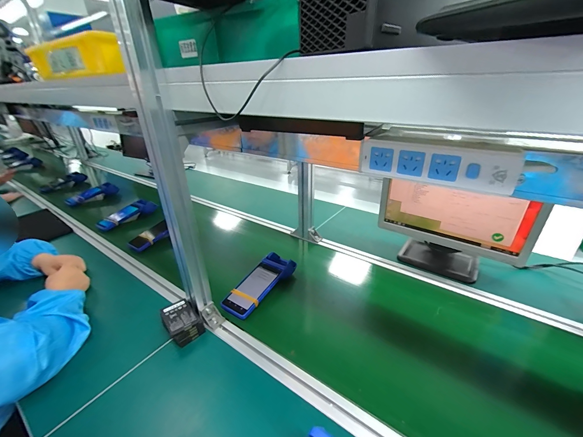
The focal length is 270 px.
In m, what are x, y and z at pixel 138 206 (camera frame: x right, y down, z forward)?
(-0.652, -0.052, 1.147)

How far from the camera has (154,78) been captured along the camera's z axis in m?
0.42

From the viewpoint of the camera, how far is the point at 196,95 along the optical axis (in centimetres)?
43.9

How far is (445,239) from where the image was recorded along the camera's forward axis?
77.3 centimetres

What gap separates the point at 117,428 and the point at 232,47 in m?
0.66

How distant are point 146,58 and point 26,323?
1.819 feet

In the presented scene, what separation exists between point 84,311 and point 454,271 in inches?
38.00

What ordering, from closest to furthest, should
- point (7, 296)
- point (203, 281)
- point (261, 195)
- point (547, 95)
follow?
point (547, 95)
point (203, 281)
point (7, 296)
point (261, 195)

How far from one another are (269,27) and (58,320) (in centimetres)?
70.2

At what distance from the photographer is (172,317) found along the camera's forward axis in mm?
571

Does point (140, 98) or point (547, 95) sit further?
point (140, 98)

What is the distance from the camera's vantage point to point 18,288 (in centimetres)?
74.2

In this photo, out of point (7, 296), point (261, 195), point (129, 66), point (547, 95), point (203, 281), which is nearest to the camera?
point (547, 95)

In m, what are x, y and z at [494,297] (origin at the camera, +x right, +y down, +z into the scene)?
(0.533, 0.208, 0.698)

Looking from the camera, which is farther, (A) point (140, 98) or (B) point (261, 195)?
(B) point (261, 195)

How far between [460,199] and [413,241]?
23.4cm

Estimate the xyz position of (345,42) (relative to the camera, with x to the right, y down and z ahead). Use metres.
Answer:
(0.052, -0.171, 0.262)

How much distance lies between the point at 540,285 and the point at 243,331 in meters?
0.79

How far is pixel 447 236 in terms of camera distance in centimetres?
76.6

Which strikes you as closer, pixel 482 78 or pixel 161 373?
pixel 482 78

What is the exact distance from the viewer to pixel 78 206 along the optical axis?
1.34 metres

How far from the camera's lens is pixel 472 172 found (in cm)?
33.7

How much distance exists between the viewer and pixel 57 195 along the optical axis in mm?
1464
